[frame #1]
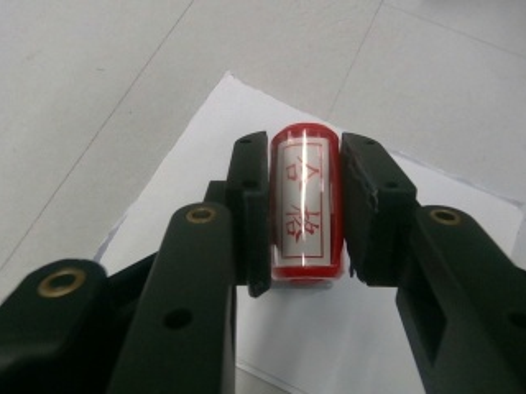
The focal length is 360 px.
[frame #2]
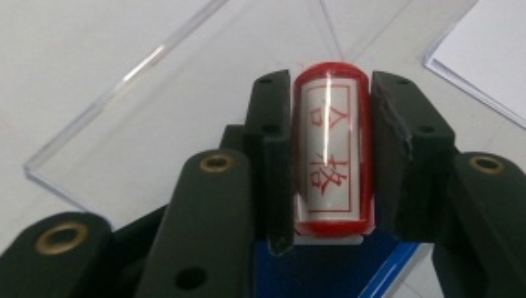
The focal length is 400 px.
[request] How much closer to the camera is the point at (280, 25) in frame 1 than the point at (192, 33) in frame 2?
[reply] 81 millimetres.
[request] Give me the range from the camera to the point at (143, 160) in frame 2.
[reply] 237 millimetres.
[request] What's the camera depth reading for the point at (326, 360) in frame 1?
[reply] 131 millimetres.
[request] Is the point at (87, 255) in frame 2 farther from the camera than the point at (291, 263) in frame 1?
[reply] Nope.
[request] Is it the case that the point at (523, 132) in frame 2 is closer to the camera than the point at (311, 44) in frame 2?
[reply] Yep.
